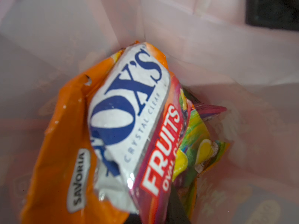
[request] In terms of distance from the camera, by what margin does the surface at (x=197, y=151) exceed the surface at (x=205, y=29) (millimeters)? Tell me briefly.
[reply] by 38 mm
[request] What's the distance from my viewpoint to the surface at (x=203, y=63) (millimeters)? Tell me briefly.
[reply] About 95 mm.
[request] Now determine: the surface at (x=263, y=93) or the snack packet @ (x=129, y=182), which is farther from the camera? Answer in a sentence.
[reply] The surface at (x=263, y=93) is more distant.
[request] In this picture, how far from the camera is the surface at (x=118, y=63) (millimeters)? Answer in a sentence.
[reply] It's about 79 mm away.
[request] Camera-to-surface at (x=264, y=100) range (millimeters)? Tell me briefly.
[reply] 92 mm, roughly.
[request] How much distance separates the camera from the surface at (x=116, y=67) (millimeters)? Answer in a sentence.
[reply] It's roughly 78 mm from the lens.
